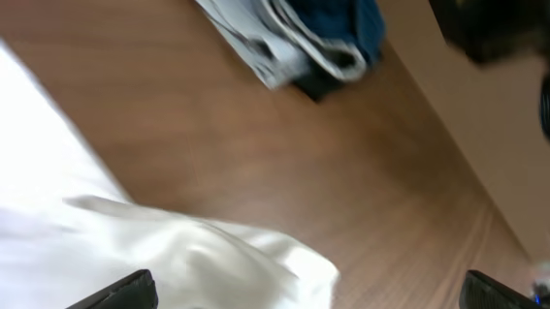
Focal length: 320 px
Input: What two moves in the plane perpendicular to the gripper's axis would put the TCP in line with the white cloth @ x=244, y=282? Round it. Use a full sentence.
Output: The alignment correction needed for the white cloth @ x=244, y=282 in gripper coordinates is 0.05 meters to the left and 0.11 meters down.
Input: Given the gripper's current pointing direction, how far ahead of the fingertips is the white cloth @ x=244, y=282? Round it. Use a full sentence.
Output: In the pointing direction, the distance still to close between the jaws and the white cloth @ x=244, y=282 is 0.11 meters.
